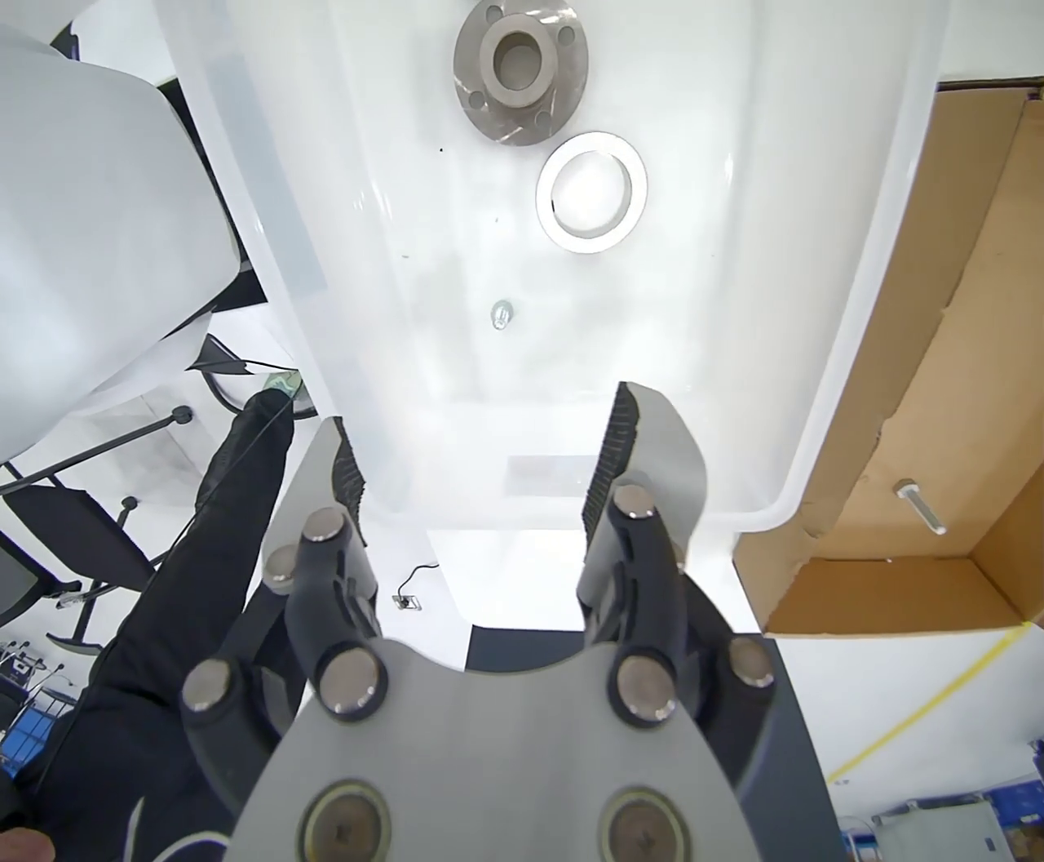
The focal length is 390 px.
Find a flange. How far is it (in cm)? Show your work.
Position in the image: (564, 90)
Edges: (453, 73), (587, 73)
Size in pixels = 587 - 453 = 134 px
Actual size ≈ 5.6 cm
Depth = focal length × actual size / size in pixels = 390 × 5.6 / 134 = 16.3 cm
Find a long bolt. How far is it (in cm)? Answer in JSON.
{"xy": [920, 508], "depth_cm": 24.6}
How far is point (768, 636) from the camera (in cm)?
26.6
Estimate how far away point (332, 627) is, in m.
0.067
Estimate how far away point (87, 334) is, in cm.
19.7
